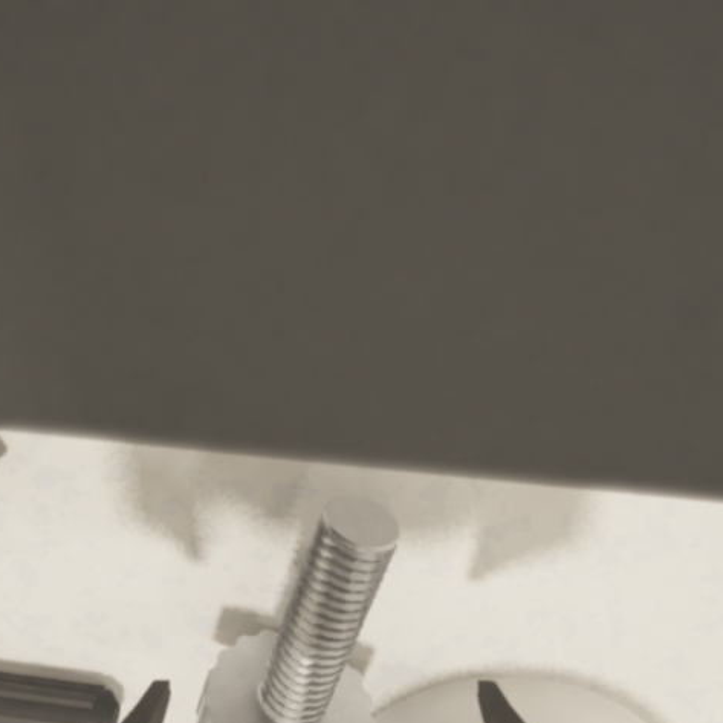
Question: What depth does the camera see the bolt at x=309, y=638 at? [inches] Number only.
Answer: 5.4

Question: the depth at the screwdriver at x=6, y=702? [inches] Number only.
Answer: 6.8

Question: Where's the screwdriver at x=6, y=702 relative to the claw, left or right?
Answer: left

Question: How far do you have to raise or lower the gripper, in its own frame, to point straight at the screwdriver at x=6, y=702? [inches] Number only. Count up as positive.
Answer: -1.1

Question: I want to touch pixel x=121, y=581. How should I move, in my own frame? [inches] Number only. Count right and up and forward as positive.
Answer: (-1.9, 0.2, 1.4)

Question: How far does pixel x=630, y=520 sit to either side of the jaws? [inches] Number only. Use signs: + is right.
Answer: 2.6

Question: How much should the hand move in the plane normal to the approach direction to point right at the bolt at x=309, y=638? [inches] Number only. Positive means right and up.
Answer: (-0.1, 0.3)

Question: Estimate how much forward motion is left before the fingertips draw even with pixel x=630, y=520. [inches] Number only.
Answer: 0.8

